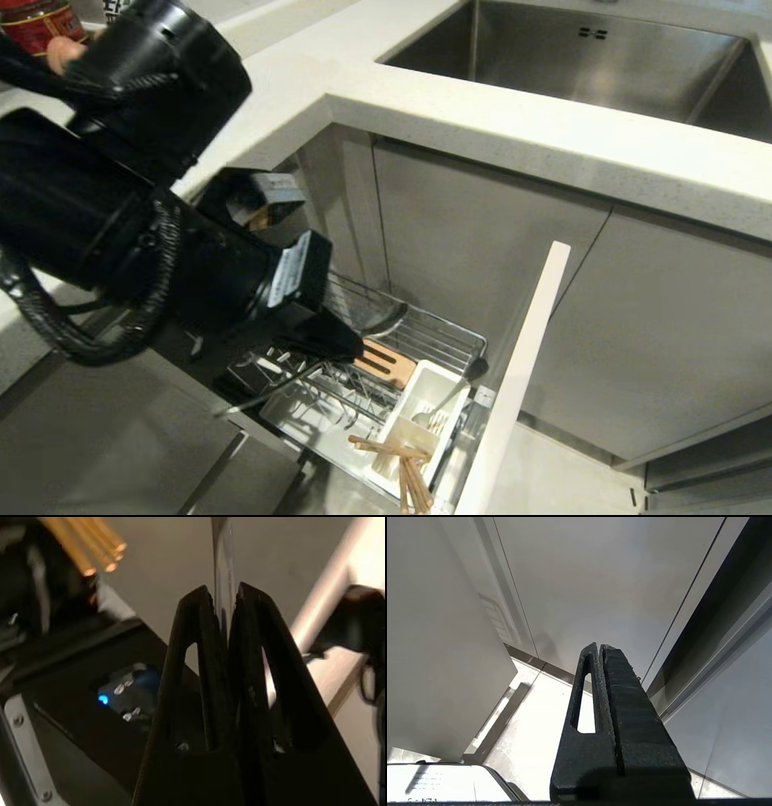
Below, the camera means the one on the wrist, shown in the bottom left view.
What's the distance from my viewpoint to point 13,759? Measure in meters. It's 0.452 m away.
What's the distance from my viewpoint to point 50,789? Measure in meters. The depth is 0.472 m.
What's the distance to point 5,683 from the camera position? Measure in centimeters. Its depth is about 45.6 cm.
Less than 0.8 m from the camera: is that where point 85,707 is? Yep.
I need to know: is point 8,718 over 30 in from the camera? Nope.
